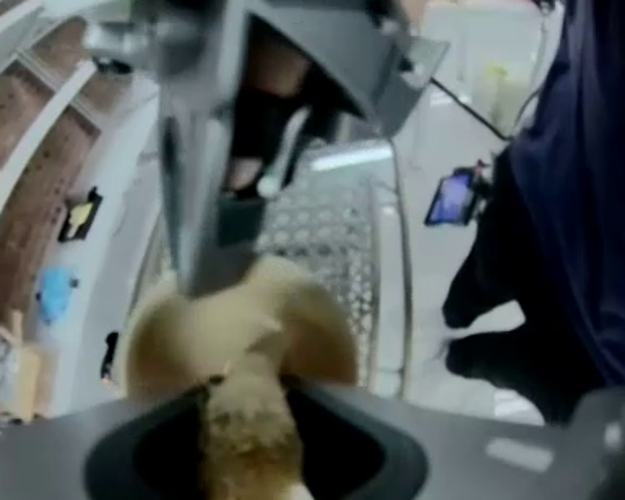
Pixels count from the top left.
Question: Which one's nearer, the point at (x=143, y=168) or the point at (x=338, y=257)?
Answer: the point at (x=338, y=257)

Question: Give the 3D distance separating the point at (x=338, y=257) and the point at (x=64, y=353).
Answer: 92.5 cm

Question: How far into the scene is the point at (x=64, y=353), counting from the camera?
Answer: 51.1 cm

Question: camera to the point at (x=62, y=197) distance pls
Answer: 92.7 cm

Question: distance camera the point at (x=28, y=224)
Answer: 71.8 cm

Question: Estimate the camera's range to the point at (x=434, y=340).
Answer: 90.1 cm

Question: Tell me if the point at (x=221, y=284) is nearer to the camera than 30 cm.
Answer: yes

